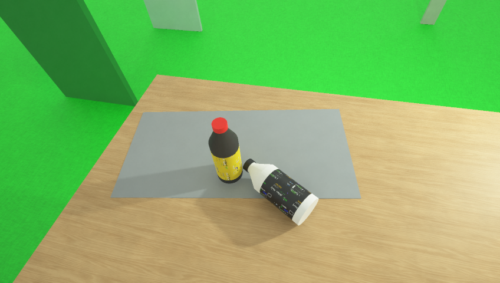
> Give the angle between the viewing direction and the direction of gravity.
38 deg
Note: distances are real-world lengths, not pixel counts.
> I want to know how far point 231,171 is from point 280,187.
11.8 cm
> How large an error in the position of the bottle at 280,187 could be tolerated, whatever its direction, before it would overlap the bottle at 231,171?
0.4 cm
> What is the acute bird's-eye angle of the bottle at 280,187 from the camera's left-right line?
44 deg
